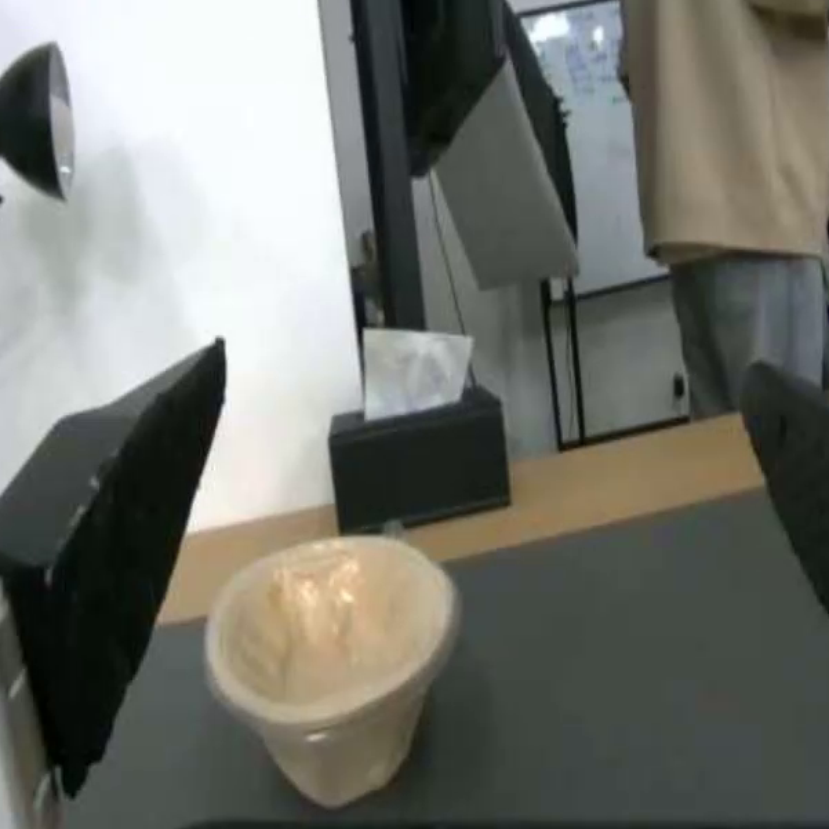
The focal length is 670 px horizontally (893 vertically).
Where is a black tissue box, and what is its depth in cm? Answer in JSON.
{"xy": [428, 466], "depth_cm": 75.7}
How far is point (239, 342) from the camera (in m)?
0.896
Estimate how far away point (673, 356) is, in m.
3.159
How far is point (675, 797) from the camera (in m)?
0.347
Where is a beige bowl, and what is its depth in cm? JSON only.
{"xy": [331, 635], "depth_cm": 48.4}
